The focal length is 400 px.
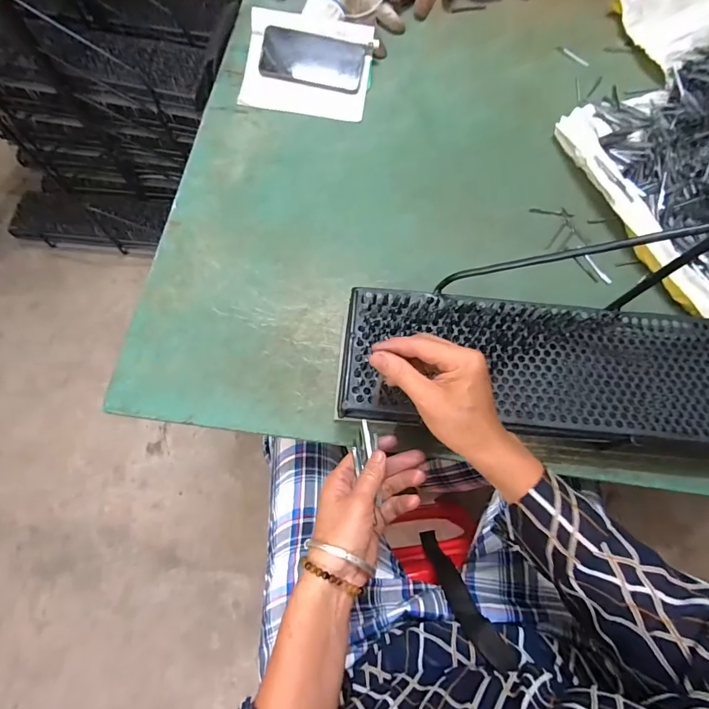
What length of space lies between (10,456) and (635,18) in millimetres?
1667

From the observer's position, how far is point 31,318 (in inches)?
44.69

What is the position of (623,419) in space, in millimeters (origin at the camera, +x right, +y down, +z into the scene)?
(284, 68, 420)

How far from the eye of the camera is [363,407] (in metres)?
0.406

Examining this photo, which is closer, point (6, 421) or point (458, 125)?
point (458, 125)

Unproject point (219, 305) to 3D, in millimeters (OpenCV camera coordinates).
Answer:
(-173, -63, 509)

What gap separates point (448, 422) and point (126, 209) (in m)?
1.279

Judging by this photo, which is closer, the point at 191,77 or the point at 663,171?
the point at 663,171

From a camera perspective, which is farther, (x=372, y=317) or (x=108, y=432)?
(x=108, y=432)

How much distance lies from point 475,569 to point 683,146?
67.7 centimetres

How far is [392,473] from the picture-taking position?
0.384 m

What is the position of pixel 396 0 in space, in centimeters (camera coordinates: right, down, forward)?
(7.6, -63.8, 71.9)

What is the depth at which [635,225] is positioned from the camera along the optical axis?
1.830 feet

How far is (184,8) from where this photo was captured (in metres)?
0.977

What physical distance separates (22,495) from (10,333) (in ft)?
1.477

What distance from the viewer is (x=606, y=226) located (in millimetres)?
583

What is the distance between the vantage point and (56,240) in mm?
1201

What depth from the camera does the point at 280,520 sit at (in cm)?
50.0

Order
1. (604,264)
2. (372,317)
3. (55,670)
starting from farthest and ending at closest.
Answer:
(55,670)
(604,264)
(372,317)

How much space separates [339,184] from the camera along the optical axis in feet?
1.978

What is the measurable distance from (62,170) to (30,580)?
109.6 centimetres

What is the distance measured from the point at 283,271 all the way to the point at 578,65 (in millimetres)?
634

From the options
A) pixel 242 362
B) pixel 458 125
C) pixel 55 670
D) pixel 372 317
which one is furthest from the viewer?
pixel 55 670
